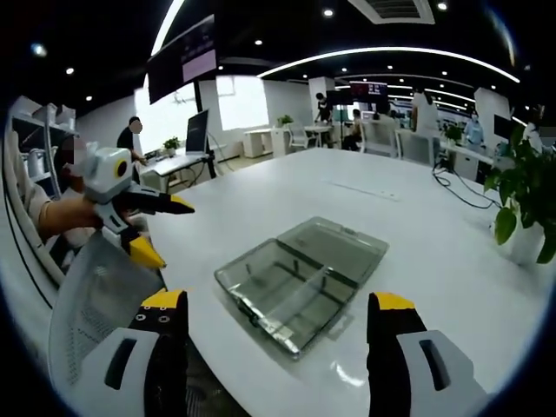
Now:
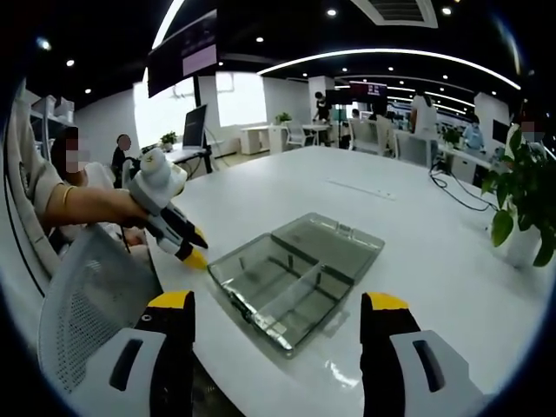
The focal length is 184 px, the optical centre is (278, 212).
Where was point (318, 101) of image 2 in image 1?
[319, 102]
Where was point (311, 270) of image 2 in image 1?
[316, 274]
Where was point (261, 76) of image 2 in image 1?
[262, 78]
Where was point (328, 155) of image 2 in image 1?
[331, 156]
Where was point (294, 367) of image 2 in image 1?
[301, 369]
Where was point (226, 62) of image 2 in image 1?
[226, 66]
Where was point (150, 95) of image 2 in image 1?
[152, 102]
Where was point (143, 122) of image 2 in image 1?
[146, 128]
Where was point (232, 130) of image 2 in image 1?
[234, 134]
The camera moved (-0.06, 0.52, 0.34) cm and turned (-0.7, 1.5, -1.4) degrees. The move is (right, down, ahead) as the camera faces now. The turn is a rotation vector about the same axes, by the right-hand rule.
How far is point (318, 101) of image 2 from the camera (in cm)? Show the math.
Same point in image 1: (319, 102)
Lens distortion: too large to triangulate
Depth ≈ 366.9 cm
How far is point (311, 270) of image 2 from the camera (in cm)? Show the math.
Same point in image 1: (316, 274)
Lens distortion: small
With the camera's turn undone = (316, 274) rotated by (0.7, -1.5, 1.4) degrees = (309, 272)
Disparity in x = 309 − 311 = -2 px, too small to triangulate
Depth ≈ 21.1 cm
